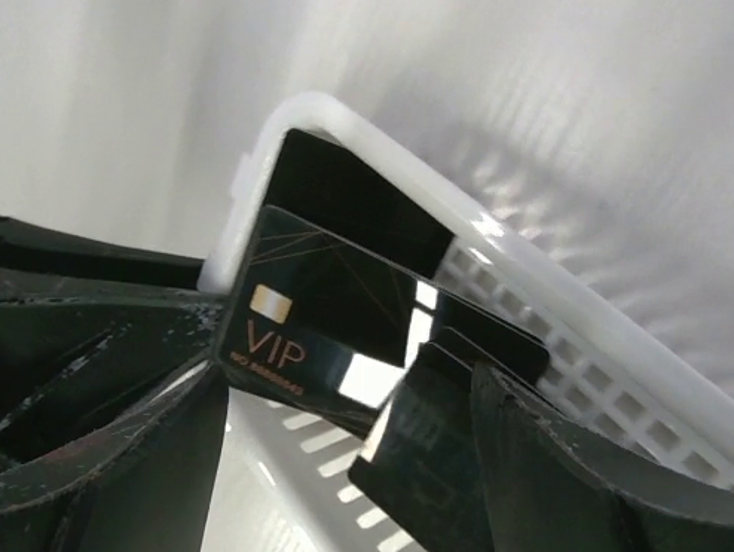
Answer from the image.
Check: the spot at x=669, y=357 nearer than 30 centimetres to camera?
Yes.

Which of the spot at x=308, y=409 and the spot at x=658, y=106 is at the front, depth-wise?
spot at x=658, y=106

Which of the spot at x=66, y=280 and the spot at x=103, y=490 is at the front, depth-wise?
spot at x=103, y=490

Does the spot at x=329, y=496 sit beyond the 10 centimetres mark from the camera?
Yes.

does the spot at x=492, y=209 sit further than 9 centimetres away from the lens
Yes.

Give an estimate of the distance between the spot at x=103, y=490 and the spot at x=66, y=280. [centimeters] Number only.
10.3

